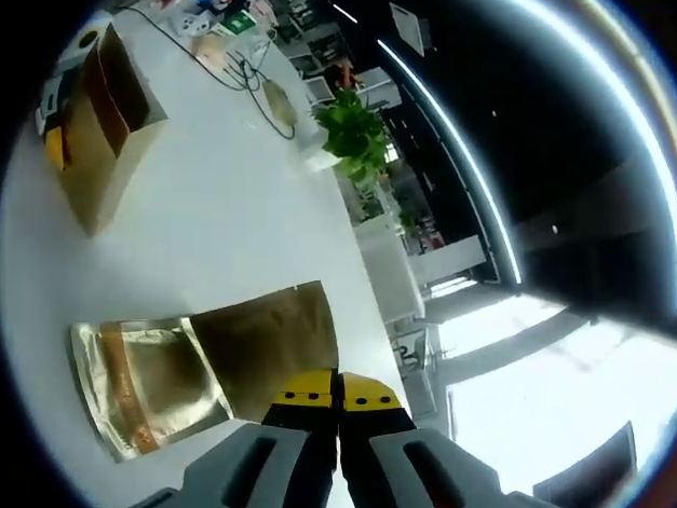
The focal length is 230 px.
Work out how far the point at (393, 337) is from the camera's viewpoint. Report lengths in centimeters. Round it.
I'd estimate 245 cm.
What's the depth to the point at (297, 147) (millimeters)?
Its depth is about 775 mm.
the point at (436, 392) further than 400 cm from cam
no
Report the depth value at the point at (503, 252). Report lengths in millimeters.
About 3806 mm.
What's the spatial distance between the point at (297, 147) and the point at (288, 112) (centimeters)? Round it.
I get 15 cm.
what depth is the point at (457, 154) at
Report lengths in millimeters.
I'd say 4020 mm.
